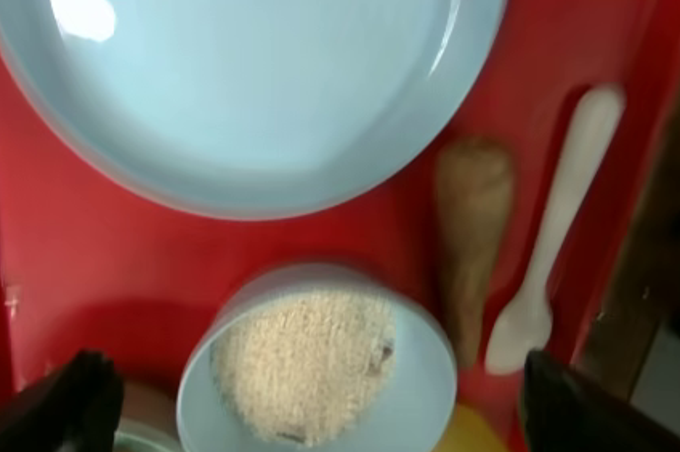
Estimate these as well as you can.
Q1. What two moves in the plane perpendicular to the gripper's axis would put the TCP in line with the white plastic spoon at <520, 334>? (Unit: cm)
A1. Right: 10 cm, down: 11 cm.

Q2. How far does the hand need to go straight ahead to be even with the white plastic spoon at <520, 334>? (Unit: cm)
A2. Approx. 14 cm.

